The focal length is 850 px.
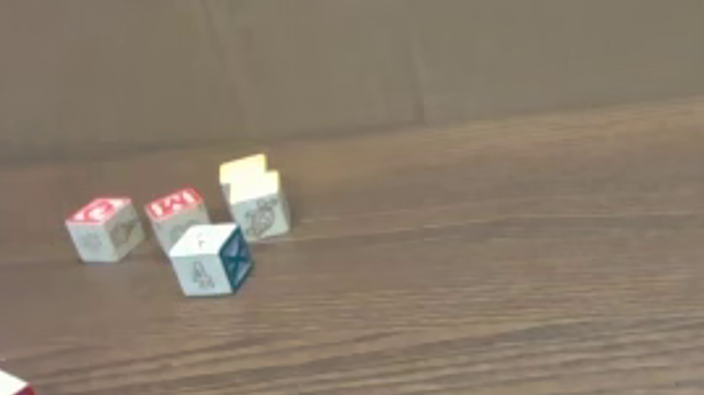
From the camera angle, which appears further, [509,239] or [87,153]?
[87,153]

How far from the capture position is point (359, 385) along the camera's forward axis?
400 millimetres

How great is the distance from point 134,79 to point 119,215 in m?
0.180

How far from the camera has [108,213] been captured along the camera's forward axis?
56.5 cm

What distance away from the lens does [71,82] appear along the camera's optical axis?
0.732 metres

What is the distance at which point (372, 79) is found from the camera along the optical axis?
2.126 ft

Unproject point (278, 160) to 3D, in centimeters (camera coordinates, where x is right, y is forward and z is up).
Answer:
(-5.1, 65.5, 2.8)

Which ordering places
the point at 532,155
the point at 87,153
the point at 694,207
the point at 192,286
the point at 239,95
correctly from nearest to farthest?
1. the point at 694,207
2. the point at 192,286
3. the point at 532,155
4. the point at 239,95
5. the point at 87,153

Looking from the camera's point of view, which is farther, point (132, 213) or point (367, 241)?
point (132, 213)

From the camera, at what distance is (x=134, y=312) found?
1.676ft

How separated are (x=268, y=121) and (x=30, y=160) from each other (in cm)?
22.6

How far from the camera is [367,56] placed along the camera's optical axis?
2.099 ft

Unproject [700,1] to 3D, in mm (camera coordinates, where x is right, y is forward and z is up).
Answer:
(237, 546, 134)

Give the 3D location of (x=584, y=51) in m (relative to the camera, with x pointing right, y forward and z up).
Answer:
(0.167, 0.588, 0.105)

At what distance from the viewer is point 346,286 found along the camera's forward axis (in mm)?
478

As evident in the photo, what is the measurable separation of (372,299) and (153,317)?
0.127m

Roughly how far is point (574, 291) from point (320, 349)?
13.0 cm

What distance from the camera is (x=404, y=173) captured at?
0.585 m

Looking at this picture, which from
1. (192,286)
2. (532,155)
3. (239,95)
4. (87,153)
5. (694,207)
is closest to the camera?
(694,207)

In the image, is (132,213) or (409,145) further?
(409,145)

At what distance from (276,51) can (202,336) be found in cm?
26.6

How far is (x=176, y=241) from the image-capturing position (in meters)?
0.505

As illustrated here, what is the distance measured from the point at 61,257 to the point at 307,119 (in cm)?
20.2
